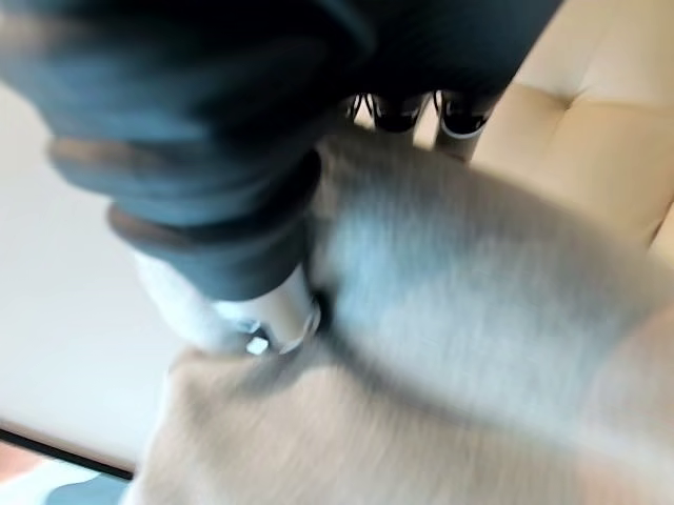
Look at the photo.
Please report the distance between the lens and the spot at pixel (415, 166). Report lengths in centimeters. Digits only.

9.6

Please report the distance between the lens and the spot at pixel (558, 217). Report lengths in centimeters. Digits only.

9.8

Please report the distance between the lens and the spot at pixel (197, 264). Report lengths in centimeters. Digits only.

7.2

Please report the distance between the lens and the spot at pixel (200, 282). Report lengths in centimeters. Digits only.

8.1

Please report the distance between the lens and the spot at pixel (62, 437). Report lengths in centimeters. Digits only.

70.1

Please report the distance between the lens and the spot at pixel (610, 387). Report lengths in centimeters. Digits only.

9.6

